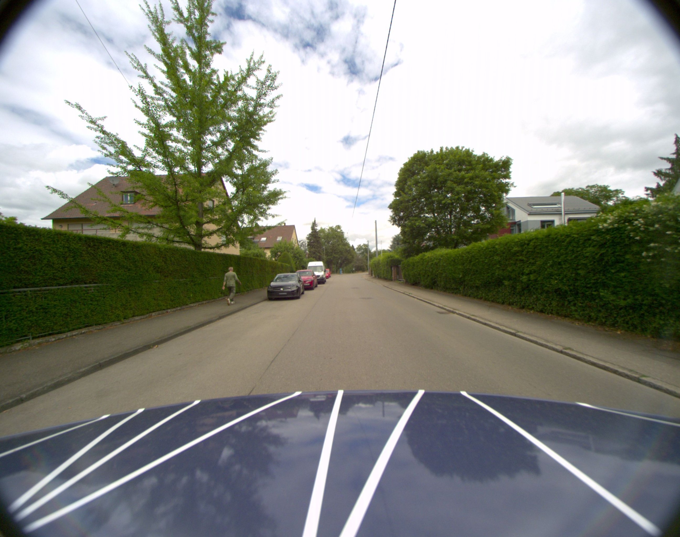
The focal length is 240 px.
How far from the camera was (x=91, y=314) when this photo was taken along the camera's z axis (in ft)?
19.5

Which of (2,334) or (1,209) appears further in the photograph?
(1,209)

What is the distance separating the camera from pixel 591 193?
52.1 m

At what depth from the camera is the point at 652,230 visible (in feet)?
13.6

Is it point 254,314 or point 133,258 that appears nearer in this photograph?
point 133,258

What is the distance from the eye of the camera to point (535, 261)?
22.0ft

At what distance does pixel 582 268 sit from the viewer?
17.6ft

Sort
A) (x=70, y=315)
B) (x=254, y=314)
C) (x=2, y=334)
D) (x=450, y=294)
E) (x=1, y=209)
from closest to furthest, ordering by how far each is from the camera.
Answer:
(x=2, y=334)
(x=70, y=315)
(x=254, y=314)
(x=450, y=294)
(x=1, y=209)

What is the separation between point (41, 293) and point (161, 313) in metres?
3.36

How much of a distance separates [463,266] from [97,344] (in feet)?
40.5

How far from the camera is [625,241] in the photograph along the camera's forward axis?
14.8 ft

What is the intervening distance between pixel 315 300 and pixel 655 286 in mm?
11097

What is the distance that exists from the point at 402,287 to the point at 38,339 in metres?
19.1

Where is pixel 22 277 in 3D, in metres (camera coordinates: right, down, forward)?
(-6.17, 0.12, 4.62)

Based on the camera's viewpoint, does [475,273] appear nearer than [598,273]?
No

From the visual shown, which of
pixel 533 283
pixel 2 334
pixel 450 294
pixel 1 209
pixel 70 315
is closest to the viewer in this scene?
pixel 2 334

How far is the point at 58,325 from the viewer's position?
526 cm

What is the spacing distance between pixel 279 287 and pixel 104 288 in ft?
22.8

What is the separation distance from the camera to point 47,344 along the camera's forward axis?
504cm

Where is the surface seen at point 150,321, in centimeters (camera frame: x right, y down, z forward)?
(-612, 162, 764)

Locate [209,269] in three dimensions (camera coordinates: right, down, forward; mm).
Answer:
(-6145, -80, 11127)

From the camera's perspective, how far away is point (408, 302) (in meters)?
12.2

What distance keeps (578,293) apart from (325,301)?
9364 mm
